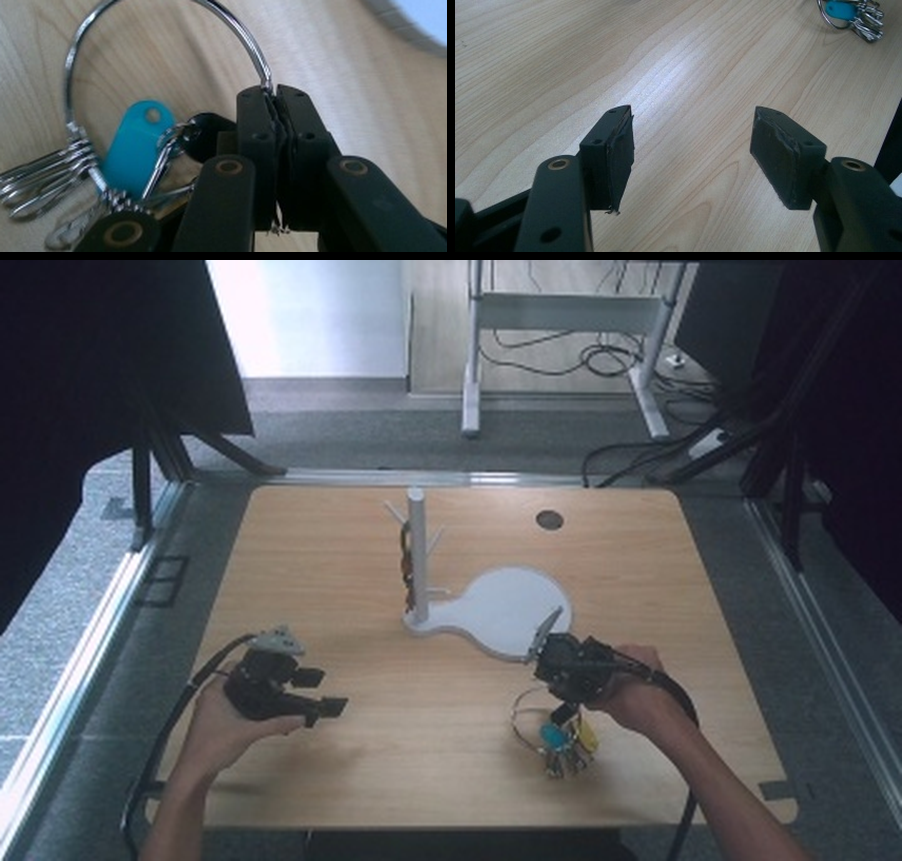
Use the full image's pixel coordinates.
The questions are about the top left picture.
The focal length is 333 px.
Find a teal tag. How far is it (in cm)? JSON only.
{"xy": [133, 144], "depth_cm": 13.5}
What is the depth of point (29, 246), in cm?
13.6
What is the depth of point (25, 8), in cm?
12.8
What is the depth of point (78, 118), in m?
0.14
